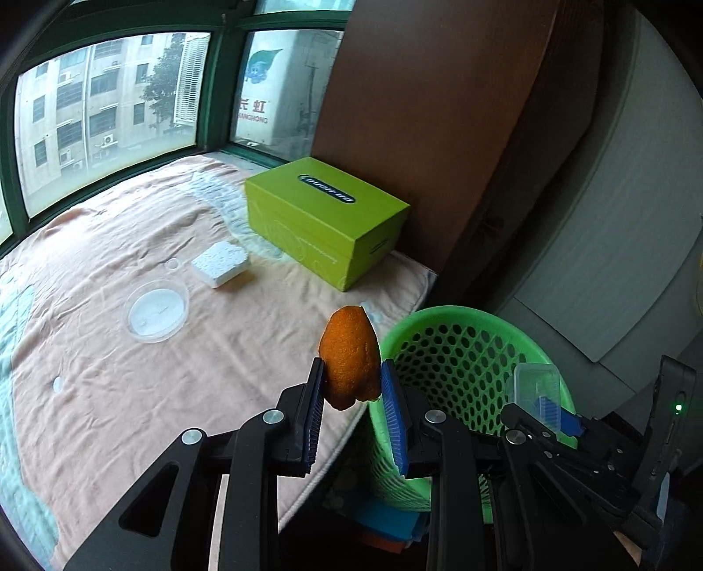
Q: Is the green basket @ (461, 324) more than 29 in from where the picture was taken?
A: no
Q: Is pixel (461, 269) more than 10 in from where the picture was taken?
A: yes
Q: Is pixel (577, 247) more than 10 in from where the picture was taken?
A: yes
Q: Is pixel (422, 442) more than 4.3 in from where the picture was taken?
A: no
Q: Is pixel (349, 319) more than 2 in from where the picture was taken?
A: yes
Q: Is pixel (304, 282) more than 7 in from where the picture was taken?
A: yes
